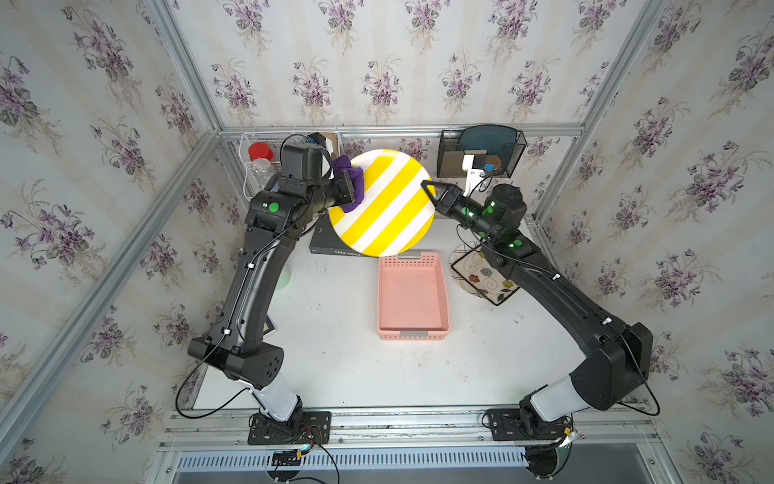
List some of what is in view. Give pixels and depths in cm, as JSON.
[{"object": "red lidded jar", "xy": [256, 150], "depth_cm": 92.8}, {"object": "teal plate in holder", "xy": [494, 140], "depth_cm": 93.9}, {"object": "pink plastic basket", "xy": [407, 280], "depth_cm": 103.8}]
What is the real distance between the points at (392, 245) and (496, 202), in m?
0.25
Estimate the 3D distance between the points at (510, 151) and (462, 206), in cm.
47.4
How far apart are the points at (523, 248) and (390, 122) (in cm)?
63.5
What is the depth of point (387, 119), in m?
0.97
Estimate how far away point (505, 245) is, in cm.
57.1
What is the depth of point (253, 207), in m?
0.45
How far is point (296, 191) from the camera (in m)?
0.48
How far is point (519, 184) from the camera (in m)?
1.17
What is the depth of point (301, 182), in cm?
47.6
